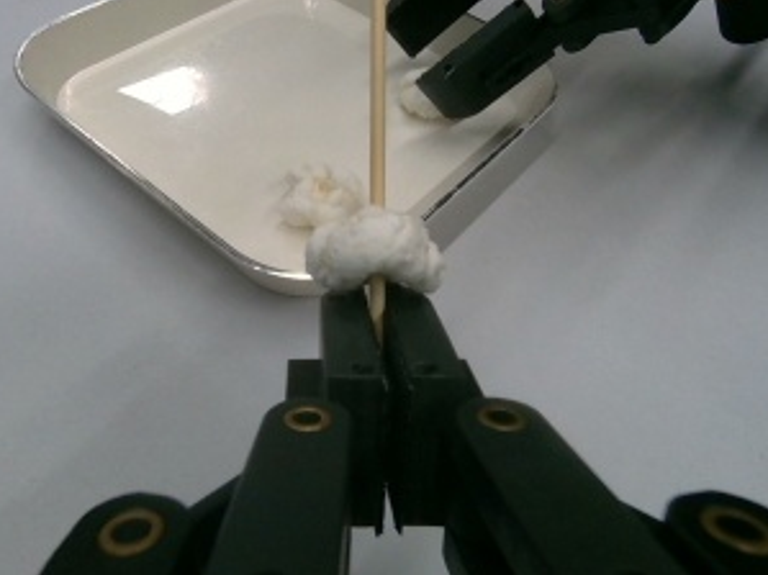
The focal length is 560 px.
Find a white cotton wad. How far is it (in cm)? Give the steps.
Pixel: (324, 198)
Edge pixels: (281, 206), (359, 181)
Apparent size = √((359 - 281)² + (206 - 181)²) = 82 px
Actual size ≈ 2.6 cm
Distance = focal length × actual size / apparent size = 560 × 2.6 / 82 = 17.8 cm
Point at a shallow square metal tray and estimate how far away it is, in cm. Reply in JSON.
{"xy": [206, 83], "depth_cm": 21.1}
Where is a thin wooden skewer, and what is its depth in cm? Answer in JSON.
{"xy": [376, 291], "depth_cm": 8.3}
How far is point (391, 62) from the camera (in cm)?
22.6
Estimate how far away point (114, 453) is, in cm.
13.2
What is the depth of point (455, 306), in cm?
16.3
